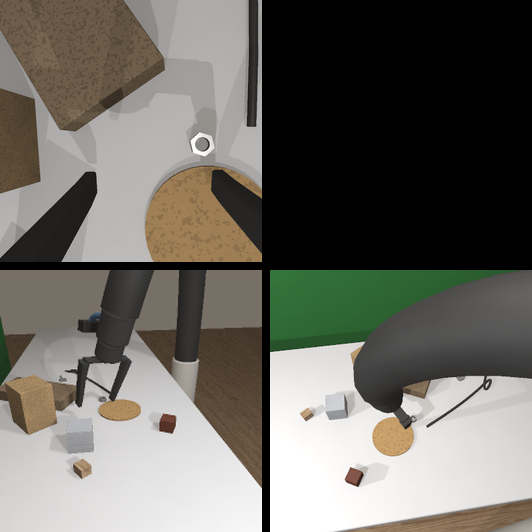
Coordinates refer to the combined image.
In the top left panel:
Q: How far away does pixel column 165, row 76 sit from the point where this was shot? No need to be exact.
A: 17 cm
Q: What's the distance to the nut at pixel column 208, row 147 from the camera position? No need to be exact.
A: 15 cm
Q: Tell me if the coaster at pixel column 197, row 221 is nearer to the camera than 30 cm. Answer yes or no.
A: Yes
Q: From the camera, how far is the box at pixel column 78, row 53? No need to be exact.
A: 16 cm
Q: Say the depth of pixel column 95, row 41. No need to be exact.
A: 16 cm
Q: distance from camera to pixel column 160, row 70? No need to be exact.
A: 17 cm
